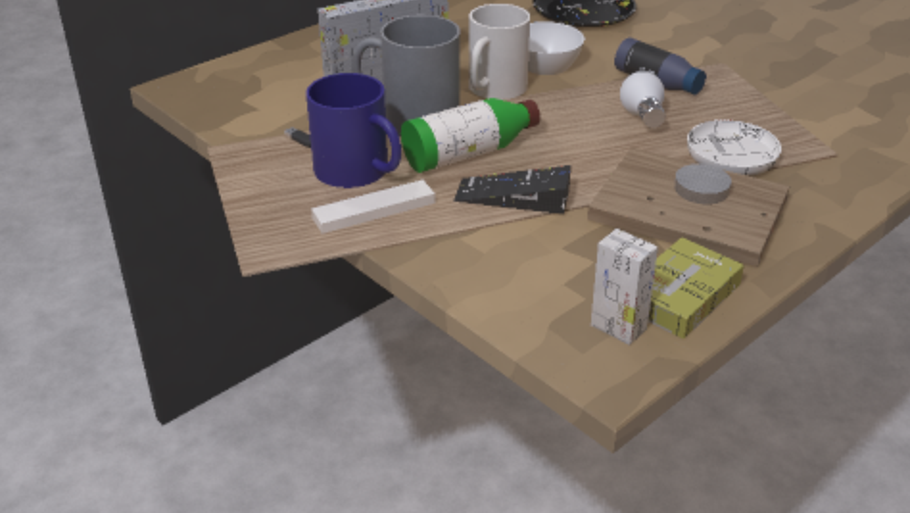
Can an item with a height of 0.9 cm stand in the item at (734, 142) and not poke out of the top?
Yes.
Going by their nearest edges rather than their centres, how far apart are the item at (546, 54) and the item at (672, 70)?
4.3 cm.
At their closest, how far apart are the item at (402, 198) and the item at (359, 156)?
1.6 cm.
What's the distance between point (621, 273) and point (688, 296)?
8.3 cm.
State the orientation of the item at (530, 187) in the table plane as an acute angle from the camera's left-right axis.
12°.
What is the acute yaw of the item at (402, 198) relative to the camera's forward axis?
64°.
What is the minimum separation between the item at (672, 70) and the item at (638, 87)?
3.0 cm.
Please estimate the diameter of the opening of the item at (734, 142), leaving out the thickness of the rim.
9.5 cm.
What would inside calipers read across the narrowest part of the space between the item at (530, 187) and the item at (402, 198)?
1.8 cm.
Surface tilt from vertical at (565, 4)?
89°.
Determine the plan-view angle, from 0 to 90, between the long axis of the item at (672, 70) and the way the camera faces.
45°.
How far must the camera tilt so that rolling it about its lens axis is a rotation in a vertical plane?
37°.
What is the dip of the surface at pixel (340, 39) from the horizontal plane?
89°.
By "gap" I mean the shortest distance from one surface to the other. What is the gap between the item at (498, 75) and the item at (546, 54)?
0.8 cm.
